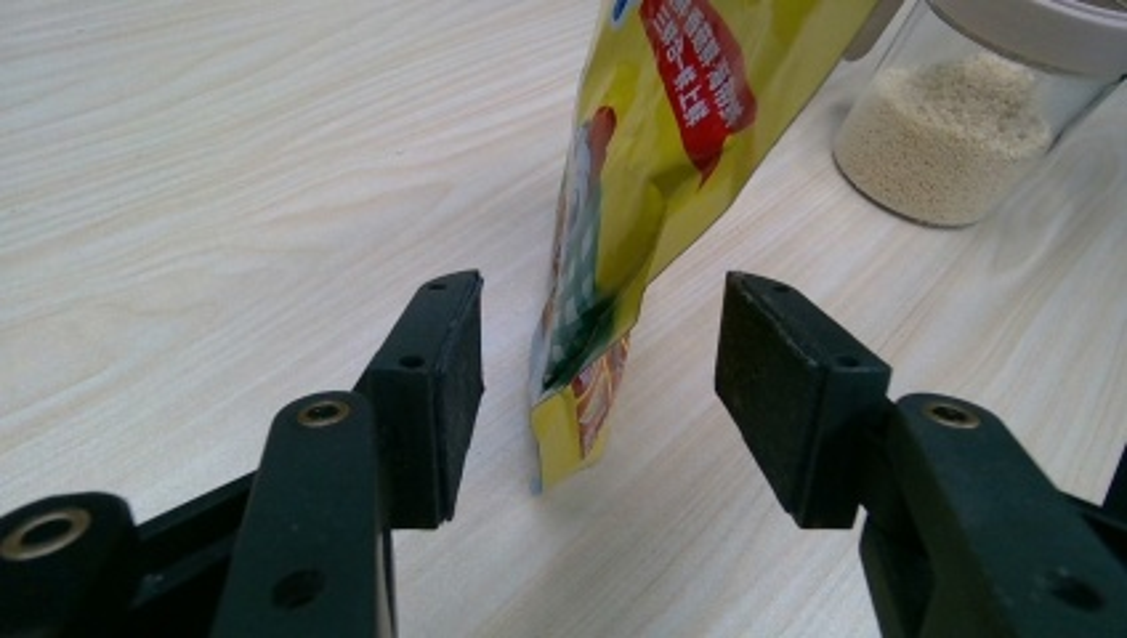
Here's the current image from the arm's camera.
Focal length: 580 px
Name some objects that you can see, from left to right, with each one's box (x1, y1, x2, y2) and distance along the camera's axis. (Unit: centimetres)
1. yellow snack bag: [532, 0, 880, 486], 7.8 cm
2. clear jar: [835, 0, 1127, 226], 22.0 cm

